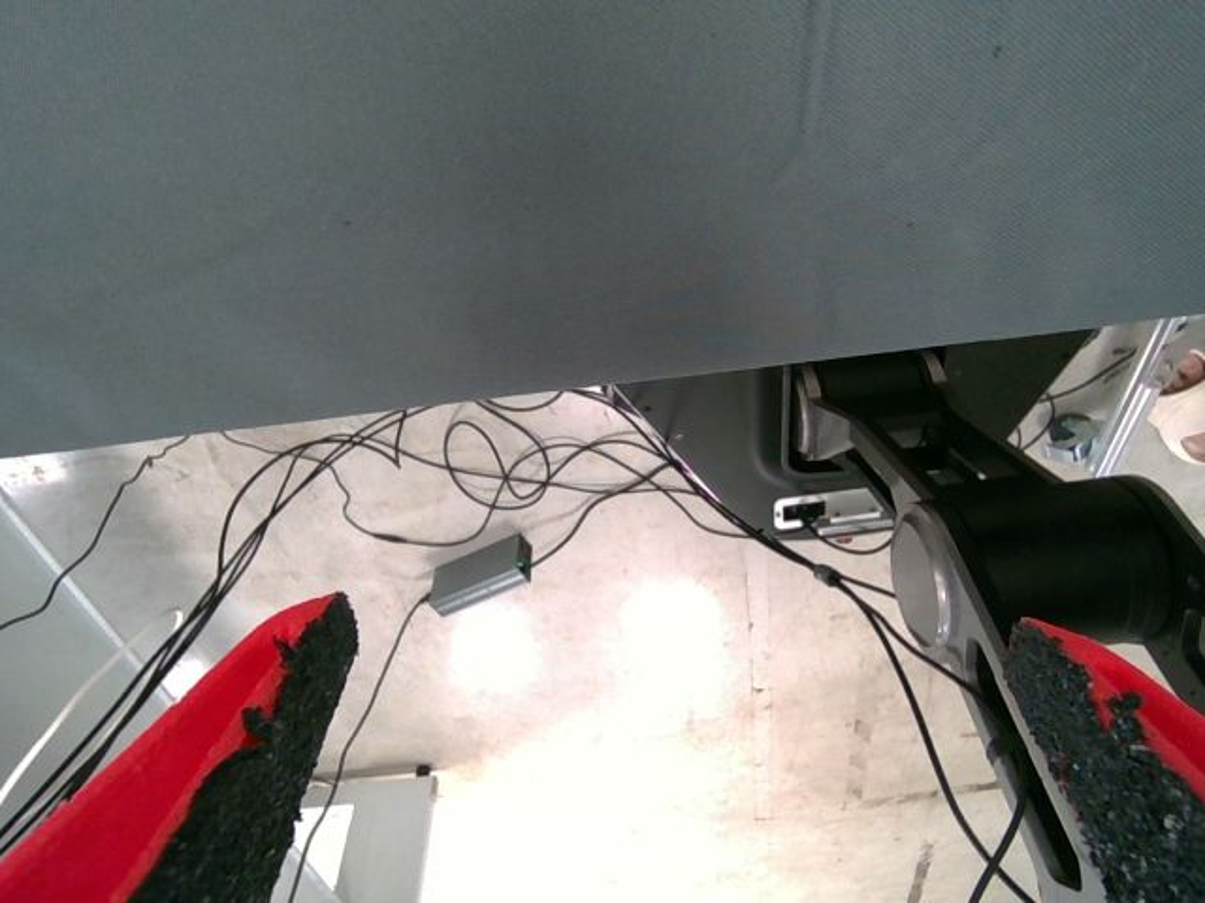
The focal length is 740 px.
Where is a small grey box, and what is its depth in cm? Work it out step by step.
Position in the image: (496, 569)
Opposite edges: (432, 594), (530, 554)
Span in pixels = √((530 − 432)² + (594 − 554)²) = 106 px
True span ≈ 21.3 cm
Distance from the camera = focal length × true span ÷ span in pixels = 740 × 21.3 ÷ 106 = 148.7 cm
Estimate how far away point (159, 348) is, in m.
0.215
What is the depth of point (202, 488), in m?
1.346
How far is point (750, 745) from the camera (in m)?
1.948
